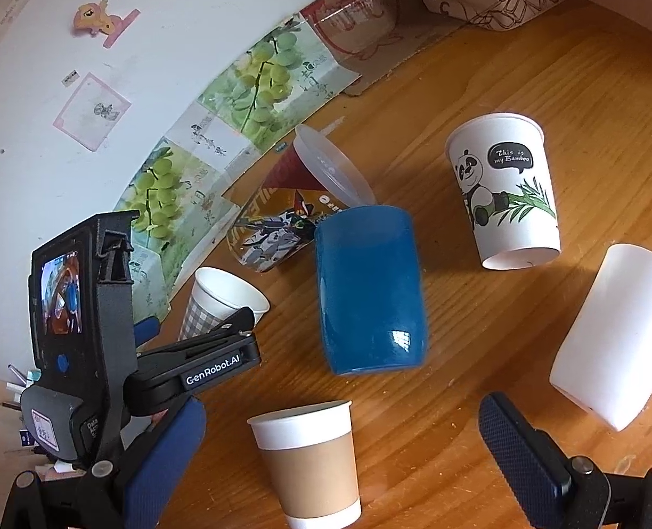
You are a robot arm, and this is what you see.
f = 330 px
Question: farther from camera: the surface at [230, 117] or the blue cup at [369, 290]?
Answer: the surface at [230, 117]

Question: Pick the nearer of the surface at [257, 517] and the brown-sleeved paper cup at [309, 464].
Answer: the brown-sleeved paper cup at [309, 464]

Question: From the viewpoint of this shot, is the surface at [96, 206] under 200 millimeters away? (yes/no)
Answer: no

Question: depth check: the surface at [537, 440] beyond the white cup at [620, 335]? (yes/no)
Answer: no

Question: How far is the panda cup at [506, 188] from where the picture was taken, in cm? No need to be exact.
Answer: approximately 16 centimeters

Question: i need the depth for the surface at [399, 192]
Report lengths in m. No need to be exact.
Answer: approximately 0.27 meters

